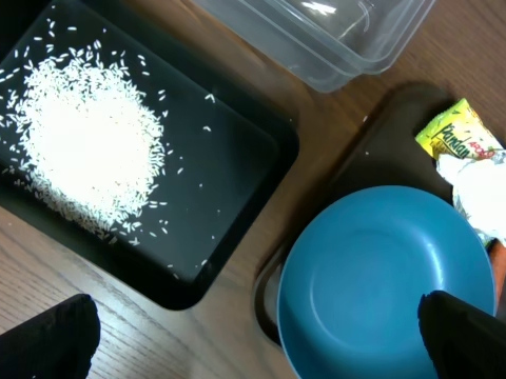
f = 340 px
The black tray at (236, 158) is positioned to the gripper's left.
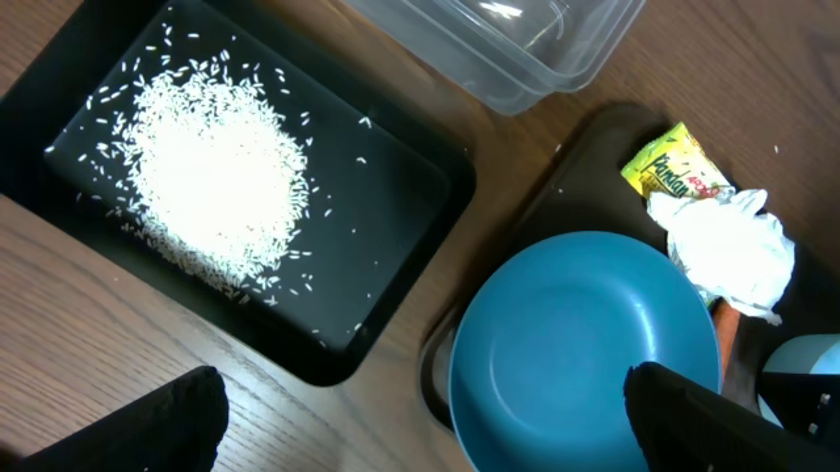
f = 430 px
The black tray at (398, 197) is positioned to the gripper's left.
